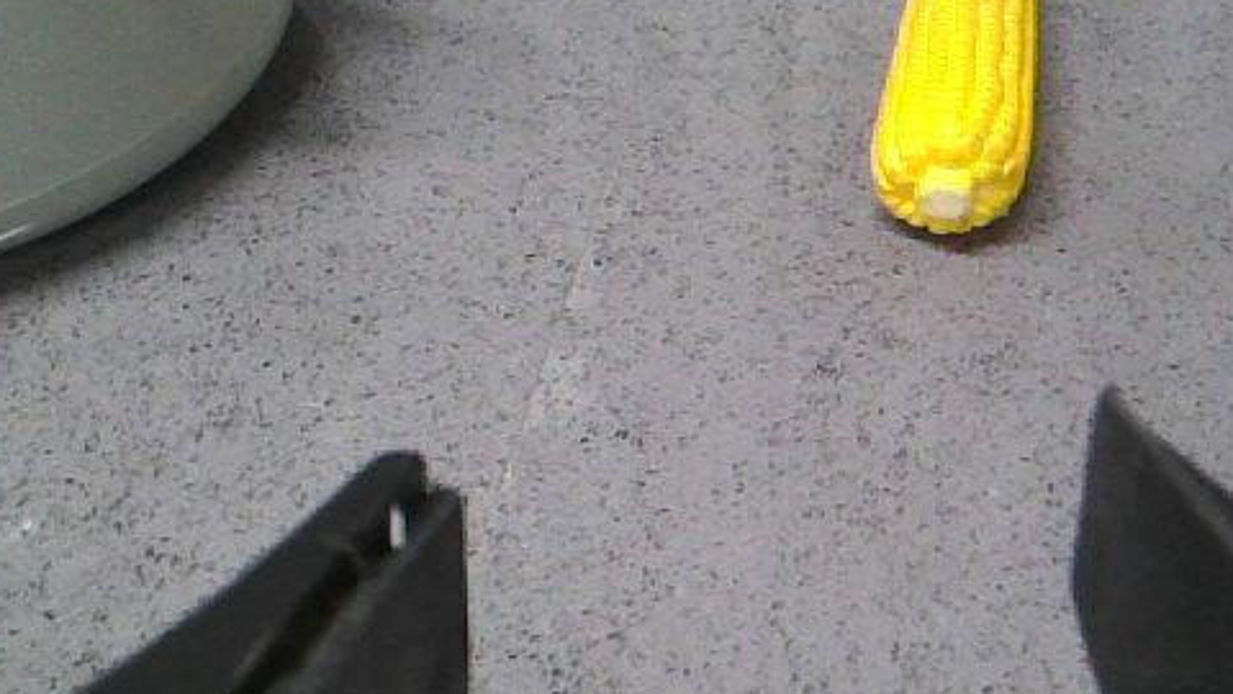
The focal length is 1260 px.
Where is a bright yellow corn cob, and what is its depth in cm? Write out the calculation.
Position in the image: (956, 111)
Opposite edges: (898, 46), (1033, 76)
Size in pixels = √((1033 − 898)² + (76 − 46)²) = 138 px
Physical size ≈ 4.6 cm
Distance = focal length × physical size / size in pixels = 1260 × 4.6 / 138 = 42.0 cm
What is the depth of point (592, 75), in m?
0.475
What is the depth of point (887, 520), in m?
0.345
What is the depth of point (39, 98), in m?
0.363
